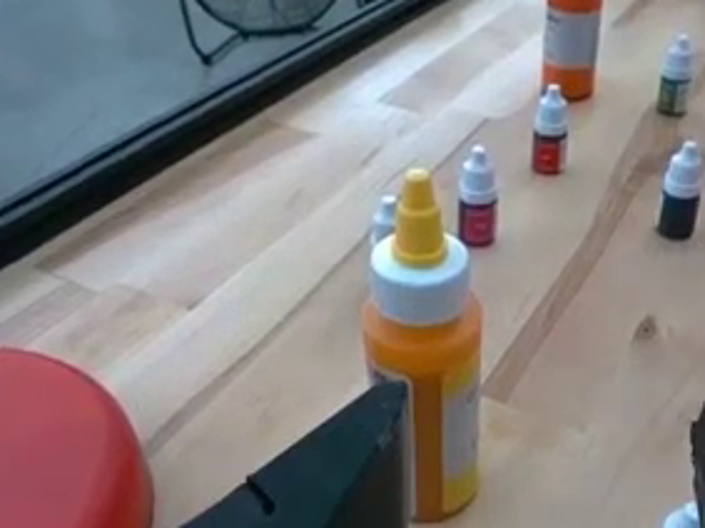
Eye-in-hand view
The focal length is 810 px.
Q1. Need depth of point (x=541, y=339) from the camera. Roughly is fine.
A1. 34 cm.

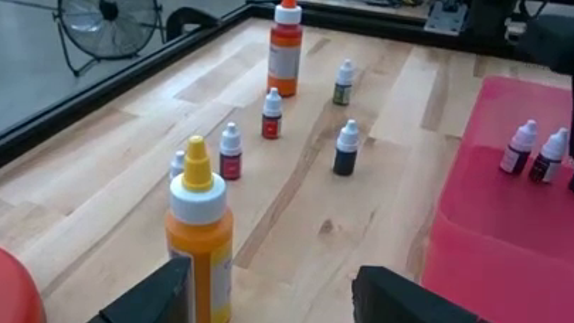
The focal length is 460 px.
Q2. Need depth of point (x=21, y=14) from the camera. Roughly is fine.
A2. 252 cm.

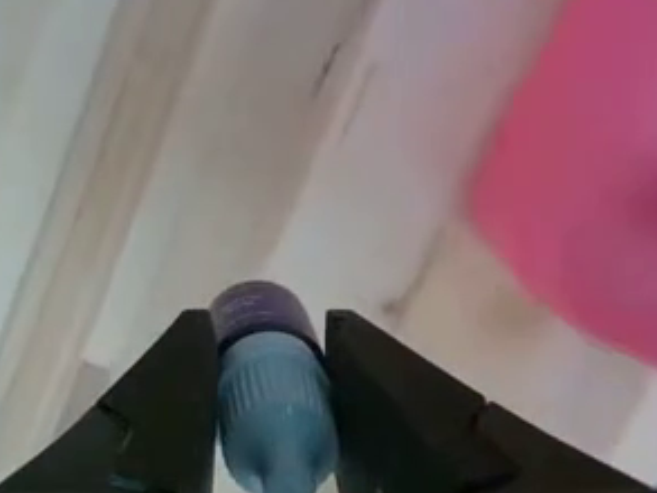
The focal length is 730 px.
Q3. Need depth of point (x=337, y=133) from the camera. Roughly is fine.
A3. 22 cm.

